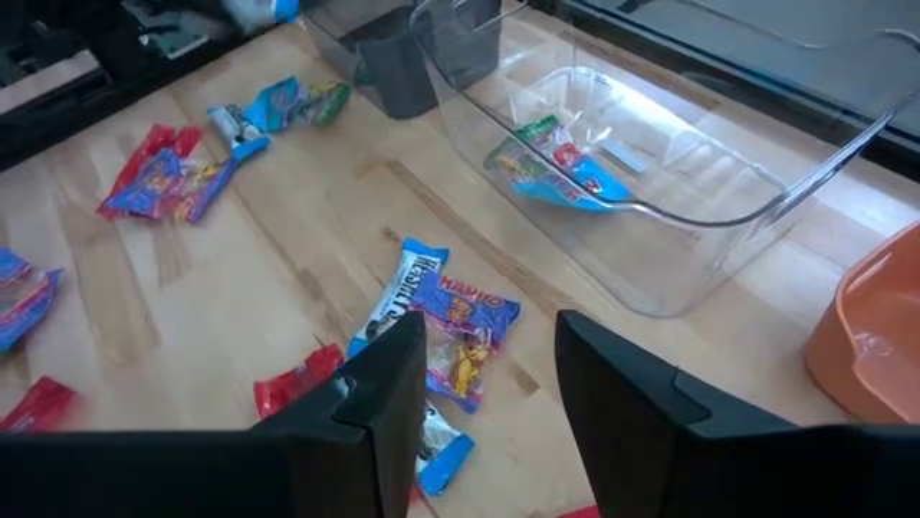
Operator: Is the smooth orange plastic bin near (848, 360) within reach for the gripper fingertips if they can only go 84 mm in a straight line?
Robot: no
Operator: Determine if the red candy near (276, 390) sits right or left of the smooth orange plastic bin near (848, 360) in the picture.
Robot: left
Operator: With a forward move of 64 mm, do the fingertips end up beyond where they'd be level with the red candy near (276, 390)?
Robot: no
